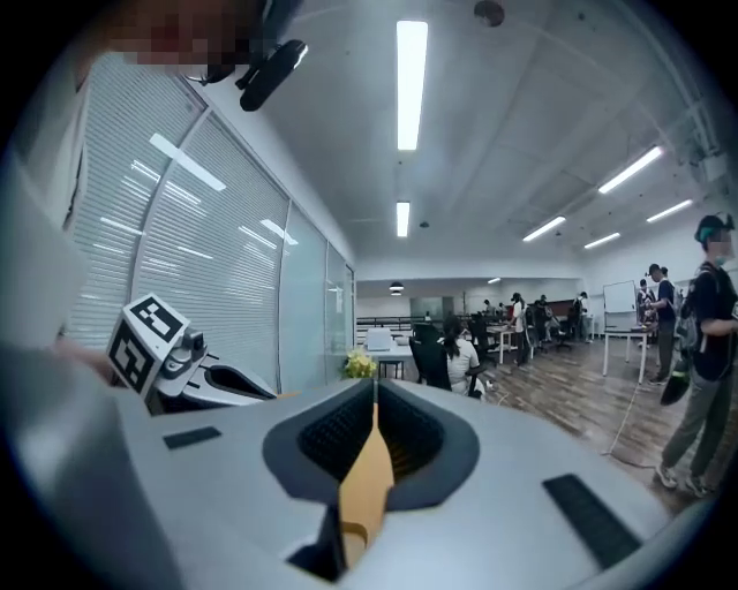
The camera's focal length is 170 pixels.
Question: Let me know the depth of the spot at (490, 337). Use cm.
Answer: 370.8 cm

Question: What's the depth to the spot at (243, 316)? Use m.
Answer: 1.059 m

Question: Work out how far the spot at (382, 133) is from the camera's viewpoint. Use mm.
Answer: 1972 mm

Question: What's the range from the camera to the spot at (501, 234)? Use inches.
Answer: 167.6 in

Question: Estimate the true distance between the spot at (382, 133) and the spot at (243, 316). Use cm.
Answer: 283.8 cm

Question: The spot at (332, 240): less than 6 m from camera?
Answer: yes

